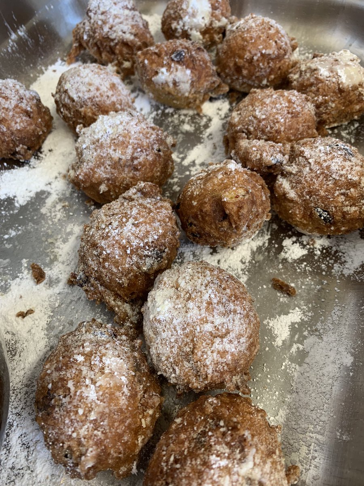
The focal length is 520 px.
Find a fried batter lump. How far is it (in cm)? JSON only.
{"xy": [96, 401], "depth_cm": 23.4}
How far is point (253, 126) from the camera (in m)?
0.310
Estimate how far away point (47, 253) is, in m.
0.319
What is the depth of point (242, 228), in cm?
27.8
